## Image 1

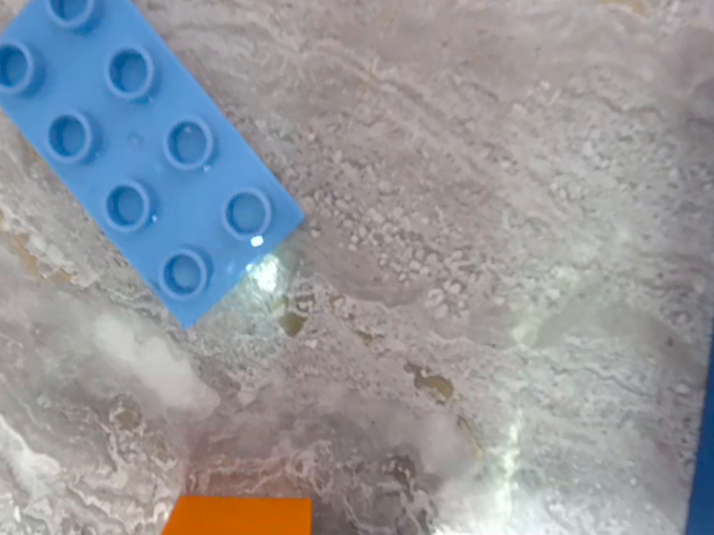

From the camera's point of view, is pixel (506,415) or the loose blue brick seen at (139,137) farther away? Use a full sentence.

In terms of distance to the camera, between the loose blue brick seen at (139,137) and pixel (506,415) the larger belongs to pixel (506,415).

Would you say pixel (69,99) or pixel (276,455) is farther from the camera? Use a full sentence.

Checking pixel (69,99) against pixel (276,455), the farther from the camera turns out to be pixel (276,455).

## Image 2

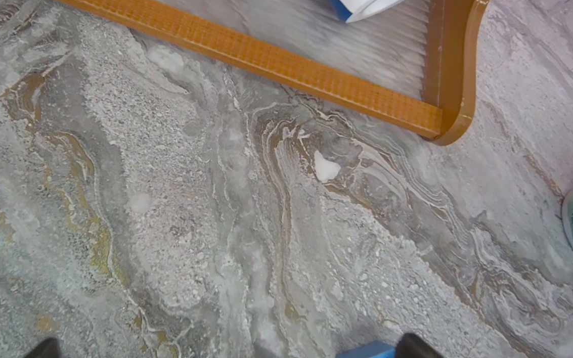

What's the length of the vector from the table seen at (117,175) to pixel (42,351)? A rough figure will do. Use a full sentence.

Taking depth into account, the table seen at (117,175) and pixel (42,351) are 125 mm apart.

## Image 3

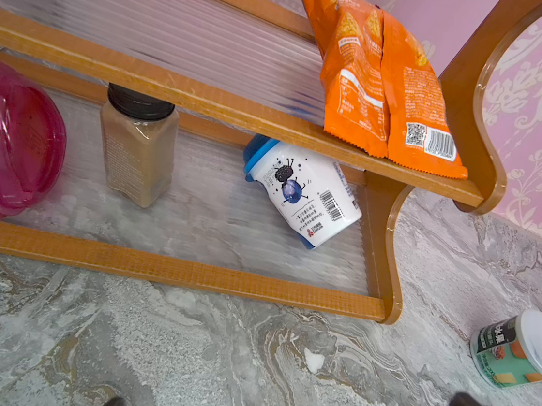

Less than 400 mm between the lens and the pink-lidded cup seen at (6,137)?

Yes

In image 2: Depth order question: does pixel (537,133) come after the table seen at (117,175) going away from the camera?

Yes

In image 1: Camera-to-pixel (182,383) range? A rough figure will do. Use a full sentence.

The picture puts pixel (182,383) at a depth of 136 mm.

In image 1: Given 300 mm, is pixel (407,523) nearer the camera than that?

Yes

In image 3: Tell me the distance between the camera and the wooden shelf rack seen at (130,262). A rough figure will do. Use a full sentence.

The estimated depth of the wooden shelf rack seen at (130,262) from the camera is 264 mm.

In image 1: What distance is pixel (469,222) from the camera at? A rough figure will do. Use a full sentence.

The distance from the camera to pixel (469,222) comes out to 137 mm.

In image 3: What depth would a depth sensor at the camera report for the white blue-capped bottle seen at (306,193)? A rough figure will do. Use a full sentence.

The distance from the camera to the white blue-capped bottle seen at (306,193) comes out to 300 mm.

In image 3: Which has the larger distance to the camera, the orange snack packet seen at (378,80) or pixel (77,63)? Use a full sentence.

Given the orange snack packet seen at (378,80) and pixel (77,63), the farther one from the lens is the orange snack packet seen at (378,80).

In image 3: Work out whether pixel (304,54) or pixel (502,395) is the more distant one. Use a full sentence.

Given pixel (304,54) and pixel (502,395), the farther one from the lens is pixel (502,395).

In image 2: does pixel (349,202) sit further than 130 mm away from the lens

Yes

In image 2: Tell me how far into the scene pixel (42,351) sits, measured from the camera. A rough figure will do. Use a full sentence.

Pixel (42,351) lies at roughly 79 mm from the camera.

